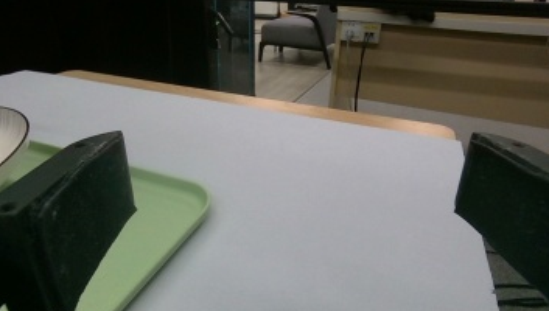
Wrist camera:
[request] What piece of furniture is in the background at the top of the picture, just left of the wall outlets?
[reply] Chair
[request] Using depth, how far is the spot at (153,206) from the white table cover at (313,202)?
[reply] ~14.2 cm
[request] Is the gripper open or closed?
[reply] The gripper is open, with its two jaws wide apart.
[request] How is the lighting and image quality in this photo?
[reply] Dim and slightly grainy
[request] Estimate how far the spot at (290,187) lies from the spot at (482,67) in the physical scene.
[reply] ~137.2 cm
